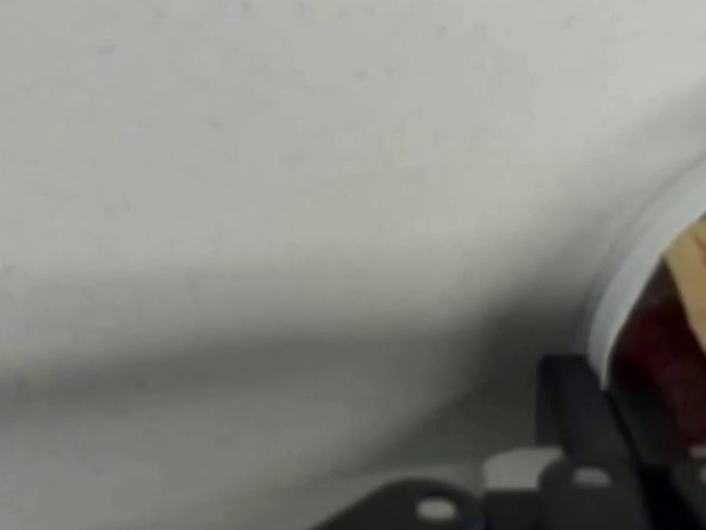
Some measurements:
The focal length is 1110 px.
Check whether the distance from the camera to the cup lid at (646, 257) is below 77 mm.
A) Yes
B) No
B
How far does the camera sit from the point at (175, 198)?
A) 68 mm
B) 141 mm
B
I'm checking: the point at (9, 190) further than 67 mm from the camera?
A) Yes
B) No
A
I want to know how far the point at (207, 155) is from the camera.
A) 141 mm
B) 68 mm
A
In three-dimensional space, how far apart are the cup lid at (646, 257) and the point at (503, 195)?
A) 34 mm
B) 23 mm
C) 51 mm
B
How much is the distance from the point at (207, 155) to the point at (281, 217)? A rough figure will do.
14 mm
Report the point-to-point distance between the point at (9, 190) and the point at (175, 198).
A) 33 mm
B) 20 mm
B
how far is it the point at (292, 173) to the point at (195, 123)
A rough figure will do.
15 mm
